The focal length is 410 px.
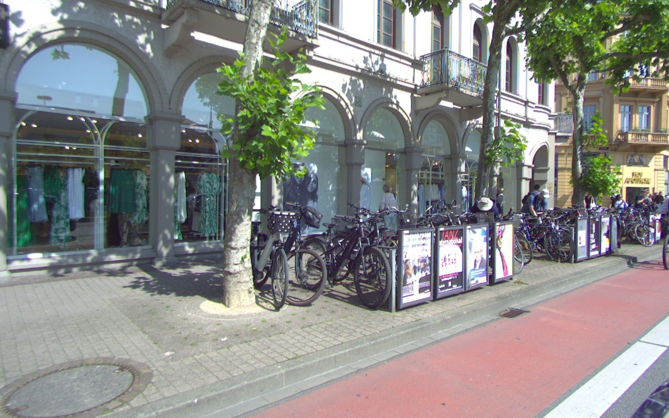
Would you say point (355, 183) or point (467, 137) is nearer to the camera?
point (355, 183)

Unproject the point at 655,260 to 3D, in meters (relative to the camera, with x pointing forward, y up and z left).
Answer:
(9.97, -1.19, -7.66)

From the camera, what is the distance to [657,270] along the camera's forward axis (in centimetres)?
863

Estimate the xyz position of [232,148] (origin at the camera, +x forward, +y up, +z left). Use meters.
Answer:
(4.63, 0.66, 1.15)

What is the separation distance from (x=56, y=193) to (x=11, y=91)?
1873 millimetres

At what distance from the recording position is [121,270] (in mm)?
7061

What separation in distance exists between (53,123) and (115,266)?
5652 millimetres

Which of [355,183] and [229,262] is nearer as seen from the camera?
[229,262]

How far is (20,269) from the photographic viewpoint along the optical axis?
21.0 feet

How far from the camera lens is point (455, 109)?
13.9 m

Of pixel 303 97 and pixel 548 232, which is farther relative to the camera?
pixel 548 232

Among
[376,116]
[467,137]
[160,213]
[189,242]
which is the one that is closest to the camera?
[160,213]

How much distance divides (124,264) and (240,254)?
3.38 metres

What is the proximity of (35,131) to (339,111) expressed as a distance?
8396 millimetres

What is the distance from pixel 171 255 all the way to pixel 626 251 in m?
10.9

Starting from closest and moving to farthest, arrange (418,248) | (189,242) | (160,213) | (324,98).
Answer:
1. (324,98)
2. (418,248)
3. (160,213)
4. (189,242)

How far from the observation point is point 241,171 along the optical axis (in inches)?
202

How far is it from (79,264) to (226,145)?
401 cm

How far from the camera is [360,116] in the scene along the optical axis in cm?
1088

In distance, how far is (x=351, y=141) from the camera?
1070 centimetres

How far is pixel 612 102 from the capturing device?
109 feet

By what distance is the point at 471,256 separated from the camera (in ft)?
19.9

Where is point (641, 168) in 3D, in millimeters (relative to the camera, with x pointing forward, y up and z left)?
(33522, 3173, -24885)
